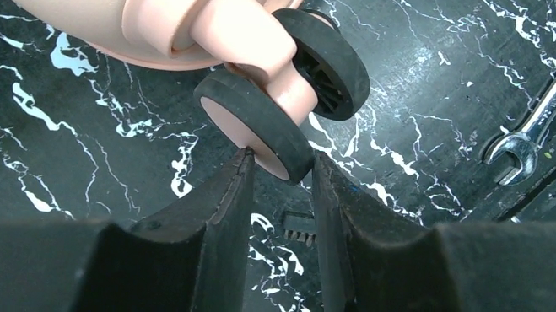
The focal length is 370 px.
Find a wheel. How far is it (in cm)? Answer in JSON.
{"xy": [326, 61], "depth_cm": 13.2}
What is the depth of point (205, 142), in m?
0.33
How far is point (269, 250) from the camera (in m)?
0.34
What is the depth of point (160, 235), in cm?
3.3
